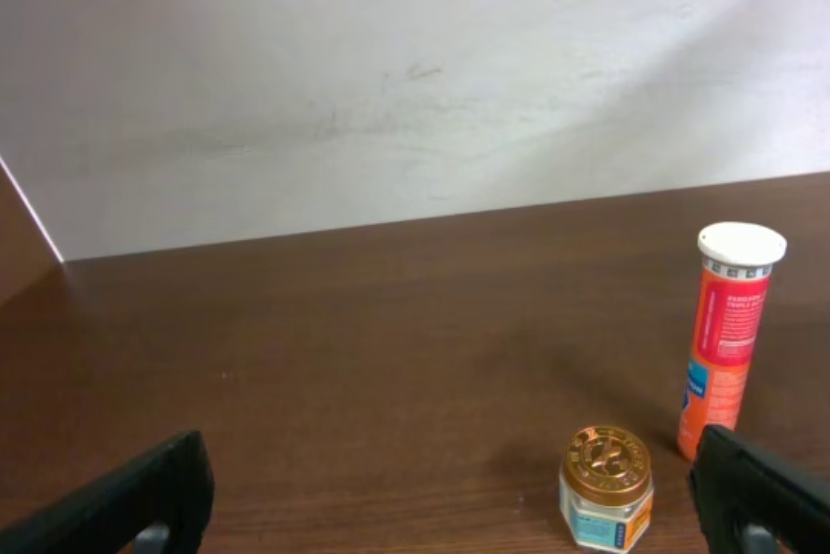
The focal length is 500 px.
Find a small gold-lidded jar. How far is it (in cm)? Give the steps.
Location: (606, 479)
Edges: (560, 489), (652, 489)
Size in the image = 652 - 560 = 92 px
Physical size ≈ 4.1 cm
Distance from the camera = focal length · physical size / size in the image = 500 · 4.1 / 92 = 22.3 cm
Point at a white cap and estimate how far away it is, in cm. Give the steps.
Location: (747, 245)
Edges: (698, 243), (786, 243)
Size in the image = 786 - 698 = 88 px
Physical size ≈ 3.7 cm
Distance from the camera = focal length · physical size / size in the image = 500 · 3.7 / 88 = 21.0 cm
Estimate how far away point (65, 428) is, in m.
0.376
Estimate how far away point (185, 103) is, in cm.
58.1
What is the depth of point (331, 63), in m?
0.556
